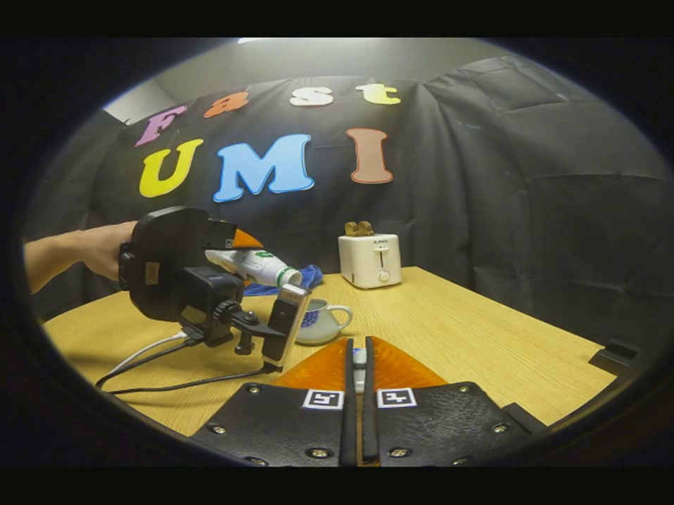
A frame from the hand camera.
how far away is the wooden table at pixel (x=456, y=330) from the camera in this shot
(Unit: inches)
11 inches
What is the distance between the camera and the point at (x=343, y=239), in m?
0.65 metres
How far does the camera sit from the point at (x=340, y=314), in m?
0.40 metres
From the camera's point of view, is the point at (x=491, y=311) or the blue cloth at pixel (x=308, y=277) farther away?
the blue cloth at pixel (x=308, y=277)
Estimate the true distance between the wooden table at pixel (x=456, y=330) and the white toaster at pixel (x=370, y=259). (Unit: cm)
30 centimetres
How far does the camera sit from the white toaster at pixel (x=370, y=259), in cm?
54 centimetres
